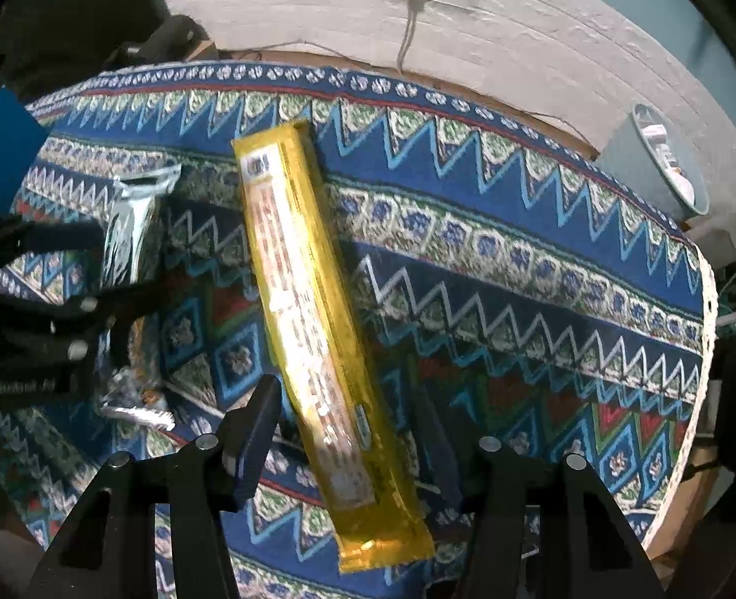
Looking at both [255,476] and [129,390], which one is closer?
[255,476]

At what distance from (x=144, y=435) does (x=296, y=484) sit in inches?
3.52

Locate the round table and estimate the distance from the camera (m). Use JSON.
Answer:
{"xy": [534, 262], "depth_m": 0.141}

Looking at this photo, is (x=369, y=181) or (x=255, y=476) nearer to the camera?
(x=255, y=476)

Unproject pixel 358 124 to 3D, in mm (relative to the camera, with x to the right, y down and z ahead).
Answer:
(-4, -93, 146)

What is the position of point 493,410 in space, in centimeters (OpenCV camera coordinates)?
(5.9, 5.1, 13.0)

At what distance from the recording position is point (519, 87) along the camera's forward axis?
519 mm

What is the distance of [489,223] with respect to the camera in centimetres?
14.0

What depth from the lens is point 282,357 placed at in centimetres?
10.7

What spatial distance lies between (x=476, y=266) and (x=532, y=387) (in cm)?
6.5

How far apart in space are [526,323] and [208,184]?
0.610ft

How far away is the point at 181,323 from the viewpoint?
140 millimetres

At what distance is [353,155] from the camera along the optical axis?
0.482ft

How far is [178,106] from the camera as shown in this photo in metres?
0.15

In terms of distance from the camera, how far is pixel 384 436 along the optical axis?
4.06 inches

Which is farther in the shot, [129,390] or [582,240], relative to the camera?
[582,240]

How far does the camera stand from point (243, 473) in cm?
6.7

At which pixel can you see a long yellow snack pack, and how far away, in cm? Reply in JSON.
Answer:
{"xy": [308, 324], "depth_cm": 10.8}

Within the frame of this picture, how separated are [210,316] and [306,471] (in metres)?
0.09
